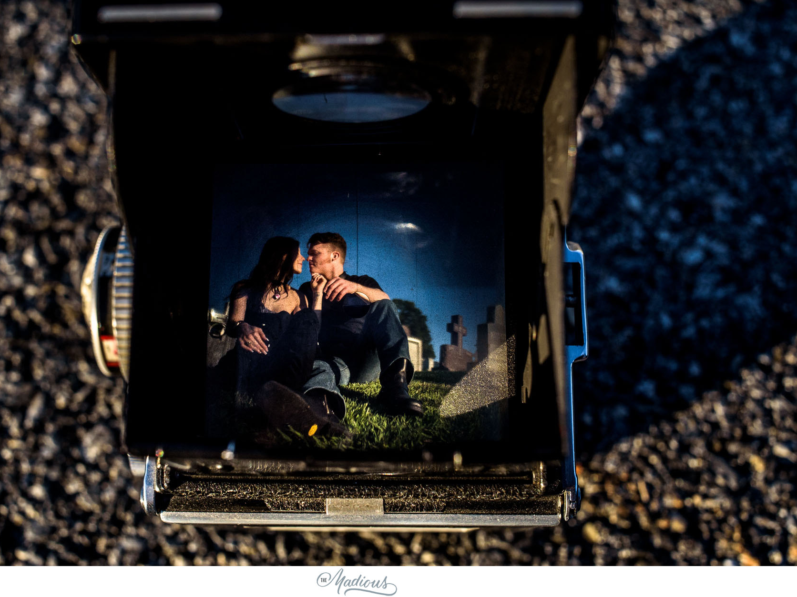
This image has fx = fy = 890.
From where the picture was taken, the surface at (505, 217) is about 16.0 centimetres away.
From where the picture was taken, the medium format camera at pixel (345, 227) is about 16.3 centimetres away.
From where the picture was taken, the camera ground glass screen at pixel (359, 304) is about 16.1 centimetres away.
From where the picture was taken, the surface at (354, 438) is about 15.8 centimetres away.
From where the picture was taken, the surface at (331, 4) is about 12.5 centimetres away.
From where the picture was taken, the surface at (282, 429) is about 15.7 centimetres away.
